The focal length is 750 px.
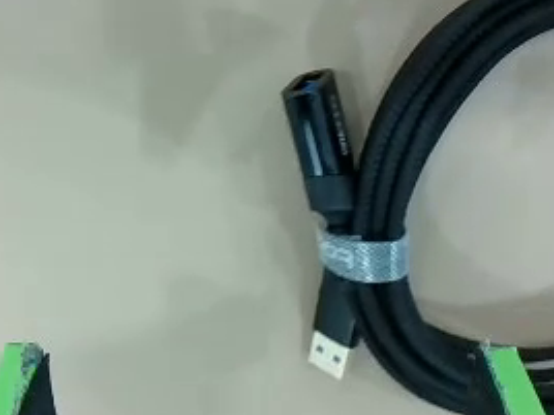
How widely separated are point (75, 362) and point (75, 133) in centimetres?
7.0

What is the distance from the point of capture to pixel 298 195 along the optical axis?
7.71 inches

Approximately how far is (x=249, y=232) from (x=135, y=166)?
3.5cm

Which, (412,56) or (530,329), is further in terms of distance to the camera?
(530,329)

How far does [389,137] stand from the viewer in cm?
17.4

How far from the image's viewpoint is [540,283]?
21.2cm

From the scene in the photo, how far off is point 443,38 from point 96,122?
0.288 ft

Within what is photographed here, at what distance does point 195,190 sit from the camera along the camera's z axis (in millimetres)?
193

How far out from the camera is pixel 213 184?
19.3 cm

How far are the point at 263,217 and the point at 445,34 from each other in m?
0.068

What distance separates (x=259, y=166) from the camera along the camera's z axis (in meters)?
0.192

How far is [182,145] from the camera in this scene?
0.616ft

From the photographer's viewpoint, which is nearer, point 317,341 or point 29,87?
point 29,87

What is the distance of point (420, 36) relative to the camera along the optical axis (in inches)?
7.16

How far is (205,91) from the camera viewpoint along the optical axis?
0.183m

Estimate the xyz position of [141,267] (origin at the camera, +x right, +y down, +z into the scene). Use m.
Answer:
(-0.037, 0.016, 0.200)

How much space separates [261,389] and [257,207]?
0.059 meters

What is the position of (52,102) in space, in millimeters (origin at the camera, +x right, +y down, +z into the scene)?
(-56, -26, 181)

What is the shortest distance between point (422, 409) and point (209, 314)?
0.076m

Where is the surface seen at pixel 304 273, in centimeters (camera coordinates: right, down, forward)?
(0.8, 1.8, 20.5)
